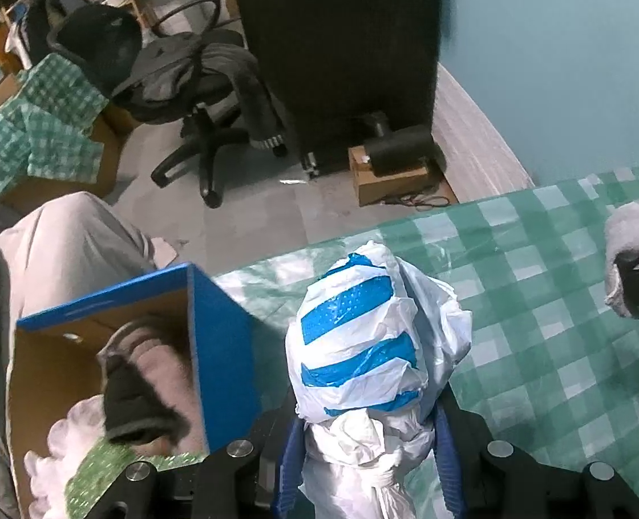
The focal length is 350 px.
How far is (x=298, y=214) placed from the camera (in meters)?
1.209

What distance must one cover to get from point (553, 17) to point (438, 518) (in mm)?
688

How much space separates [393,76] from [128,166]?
1374 millimetres

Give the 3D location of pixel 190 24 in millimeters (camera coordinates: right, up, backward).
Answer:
(-890, 1537, -1803)

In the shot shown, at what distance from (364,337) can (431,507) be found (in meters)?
0.226

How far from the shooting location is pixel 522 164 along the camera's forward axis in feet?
2.160

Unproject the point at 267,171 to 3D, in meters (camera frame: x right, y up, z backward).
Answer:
(-0.208, 0.343, -1.328)

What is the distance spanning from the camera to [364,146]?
113.1 cm

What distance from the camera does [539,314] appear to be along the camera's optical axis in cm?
26.0

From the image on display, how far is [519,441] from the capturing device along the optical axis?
217 millimetres

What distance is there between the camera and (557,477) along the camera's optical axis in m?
0.057

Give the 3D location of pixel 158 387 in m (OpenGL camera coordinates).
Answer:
(-0.117, -0.086, -0.217)

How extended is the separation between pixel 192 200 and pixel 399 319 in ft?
4.577

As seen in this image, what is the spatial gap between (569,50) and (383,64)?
56.9cm

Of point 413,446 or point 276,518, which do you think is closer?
point 276,518

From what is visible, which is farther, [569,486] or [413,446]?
[413,446]

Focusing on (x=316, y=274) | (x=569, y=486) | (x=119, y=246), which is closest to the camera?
(x=569, y=486)

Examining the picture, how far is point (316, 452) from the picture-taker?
0.086 metres

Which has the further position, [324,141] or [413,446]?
[324,141]

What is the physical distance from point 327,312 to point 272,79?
3.005 ft

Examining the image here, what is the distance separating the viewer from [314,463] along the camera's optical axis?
0.086 meters

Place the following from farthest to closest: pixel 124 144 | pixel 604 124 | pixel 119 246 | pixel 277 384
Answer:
1. pixel 124 144
2. pixel 119 246
3. pixel 604 124
4. pixel 277 384

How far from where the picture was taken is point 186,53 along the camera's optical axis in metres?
0.760
